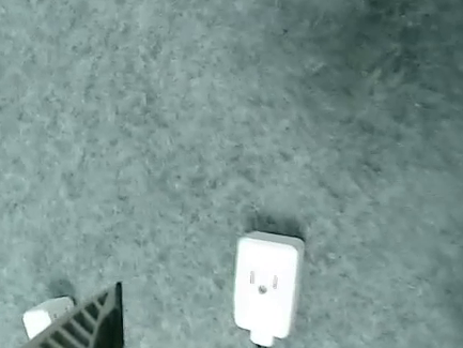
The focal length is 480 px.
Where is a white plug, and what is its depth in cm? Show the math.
Location: (267, 258)
Edges: (259, 344), (272, 234)
Span in pixels = √((272 − 259)² + (344 − 234)²) = 111 px
True span ≈ 5.9 cm
Distance = focal length × true span / span in pixels = 480 × 5.9 / 111 = 25.5 cm
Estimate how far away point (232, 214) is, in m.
0.269
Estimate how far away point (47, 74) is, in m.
0.317
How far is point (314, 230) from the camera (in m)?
0.248
